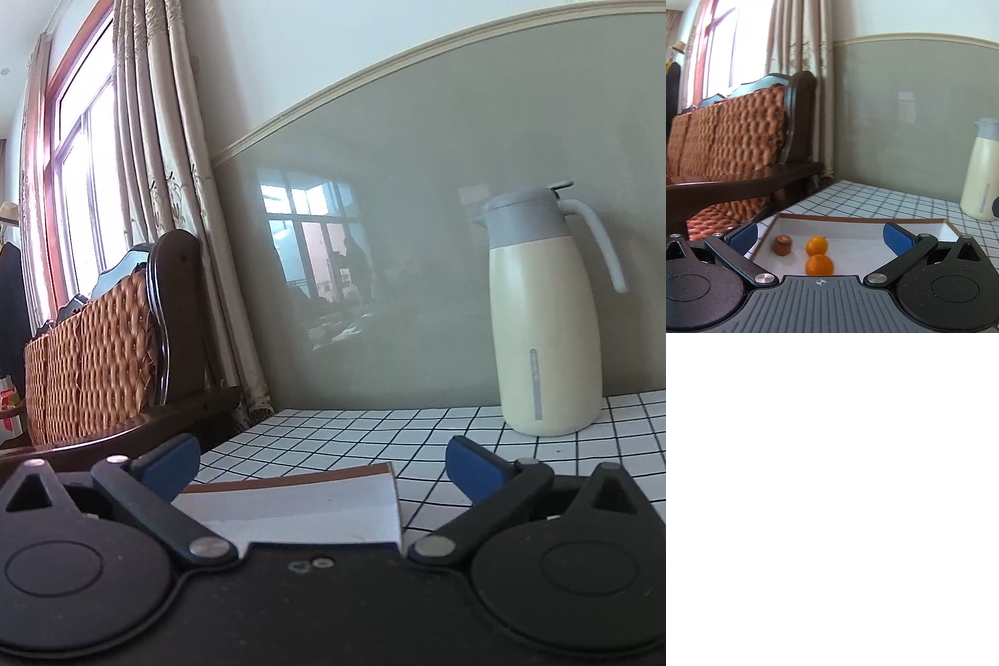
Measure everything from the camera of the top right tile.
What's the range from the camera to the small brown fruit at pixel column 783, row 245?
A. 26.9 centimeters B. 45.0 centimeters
A.

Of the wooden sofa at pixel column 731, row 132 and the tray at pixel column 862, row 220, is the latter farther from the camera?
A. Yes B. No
B.

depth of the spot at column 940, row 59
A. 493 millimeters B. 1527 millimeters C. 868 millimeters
A.

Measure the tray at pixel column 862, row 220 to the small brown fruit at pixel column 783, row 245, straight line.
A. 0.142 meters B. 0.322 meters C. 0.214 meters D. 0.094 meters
A.

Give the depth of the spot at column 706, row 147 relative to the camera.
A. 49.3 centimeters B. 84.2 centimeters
B.

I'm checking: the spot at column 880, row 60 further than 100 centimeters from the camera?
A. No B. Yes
A.

